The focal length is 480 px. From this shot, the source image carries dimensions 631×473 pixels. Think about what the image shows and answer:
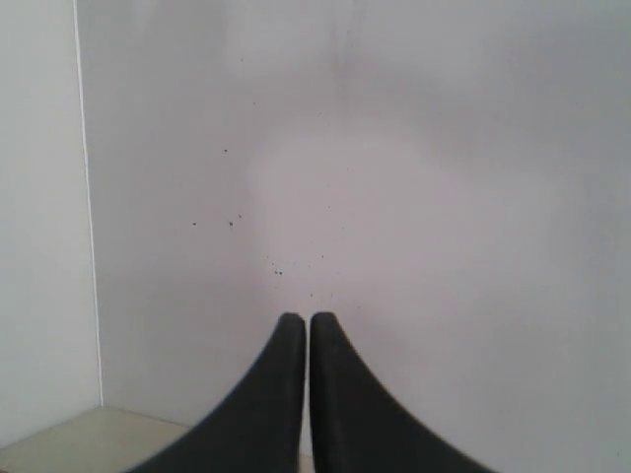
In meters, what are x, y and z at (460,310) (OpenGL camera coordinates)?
(0.217, -0.141, -0.722)

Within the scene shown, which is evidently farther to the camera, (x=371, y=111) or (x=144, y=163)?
(x=144, y=163)

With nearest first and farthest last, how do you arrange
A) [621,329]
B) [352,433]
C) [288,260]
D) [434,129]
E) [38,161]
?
[352,433] < [621,329] < [434,129] < [288,260] < [38,161]

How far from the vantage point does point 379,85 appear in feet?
2.540

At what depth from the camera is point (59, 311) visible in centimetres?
106.4

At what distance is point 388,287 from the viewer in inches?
30.62

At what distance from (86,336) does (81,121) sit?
489mm

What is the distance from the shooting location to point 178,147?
3.256ft

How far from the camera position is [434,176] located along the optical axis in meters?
0.736

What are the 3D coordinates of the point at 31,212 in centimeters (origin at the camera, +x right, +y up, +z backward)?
(-58.3, 0.7, -101.1)

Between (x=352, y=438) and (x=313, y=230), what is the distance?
0.778 metres

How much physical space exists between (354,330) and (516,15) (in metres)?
0.530

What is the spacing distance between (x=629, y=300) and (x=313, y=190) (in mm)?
482

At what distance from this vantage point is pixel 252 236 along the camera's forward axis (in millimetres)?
911

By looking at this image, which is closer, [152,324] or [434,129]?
[434,129]

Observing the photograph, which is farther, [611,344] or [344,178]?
[344,178]

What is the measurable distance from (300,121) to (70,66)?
59.1 centimetres

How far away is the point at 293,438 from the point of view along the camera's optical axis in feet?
0.227

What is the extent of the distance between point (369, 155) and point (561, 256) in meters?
0.315

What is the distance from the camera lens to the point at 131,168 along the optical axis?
3.490ft

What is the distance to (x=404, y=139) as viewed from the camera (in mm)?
757

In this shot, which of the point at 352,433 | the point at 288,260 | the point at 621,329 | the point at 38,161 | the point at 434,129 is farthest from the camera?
the point at 38,161

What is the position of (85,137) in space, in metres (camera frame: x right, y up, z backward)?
(-0.527, 0.181, -1.128)
